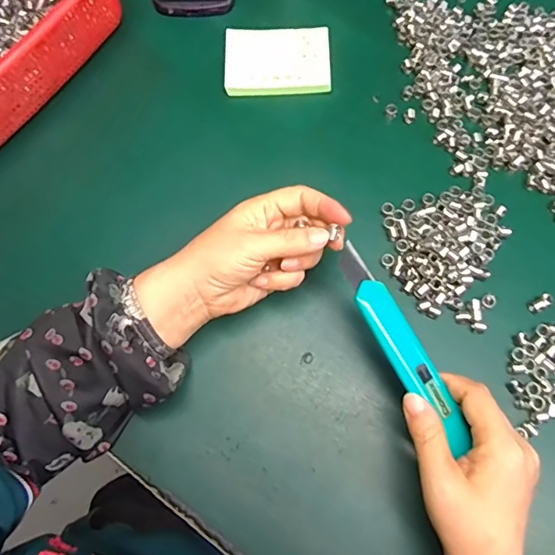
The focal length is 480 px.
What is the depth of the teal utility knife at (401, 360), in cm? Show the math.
Edge pixels: (342, 249), (465, 455)
Physical size across the line of sight ≈ 15.0 cm
Apparent size = sqrt((465 - 342)^2 + (455 - 249)^2) = 240 px
Depth = focal length * physical size / apparent size = 480 * 15.0 / 240 = 30.0 cm
